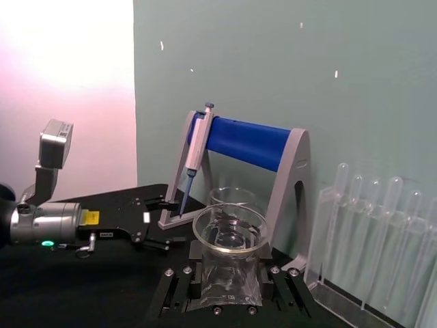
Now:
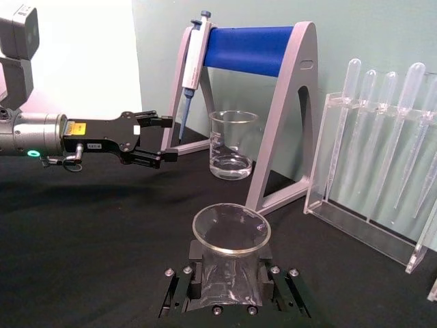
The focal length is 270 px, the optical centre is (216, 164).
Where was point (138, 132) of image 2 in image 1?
[147, 220]
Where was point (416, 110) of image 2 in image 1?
[399, 212]
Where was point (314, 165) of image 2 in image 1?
[310, 249]
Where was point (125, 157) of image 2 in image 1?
[136, 245]
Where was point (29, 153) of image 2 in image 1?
[43, 243]
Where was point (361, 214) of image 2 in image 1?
[355, 296]
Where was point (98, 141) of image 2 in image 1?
[111, 230]
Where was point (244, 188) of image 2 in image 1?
hidden
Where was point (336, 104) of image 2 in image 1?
[329, 200]
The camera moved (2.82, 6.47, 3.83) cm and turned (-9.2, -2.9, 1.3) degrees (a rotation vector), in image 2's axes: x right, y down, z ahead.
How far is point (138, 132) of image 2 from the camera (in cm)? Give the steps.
Match in image 1: (147, 220)
Lens distortion: small
With the camera's turn undone = (147, 220) rotated by (9.2, 2.9, -1.3) degrees = (163, 177)
Disparity in y = 177 - 132 = 45 px
Pixels from centre = 177 - 164 = 13 px
Depth = (focal length * move down - pixels from centre * move ahead) / disparity = (270 * 6.47 - 13 * 3.83) / 45 = (1746.9 - 49.79) / 45 = 1697.11 / 45 = 37.7 cm
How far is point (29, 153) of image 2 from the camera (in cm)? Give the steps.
Match in image 1: (43, 243)
Lens distortion: small
With the camera's turn undone = (43, 243) rotated by (9.2, 2.9, -1.3) degrees = (68, 200)
Disparity in y = 200 - 153 = 47 px
Pixels from centre = 200 - 164 = 36 px
Depth = (focal length * move down - pixels from centre * move ahead) / disparity = (270 * 6.47 - 36 * 3.83) / 47 = (1746.9 - 137.88) / 47 = 1609.02 / 47 = 34.2 cm
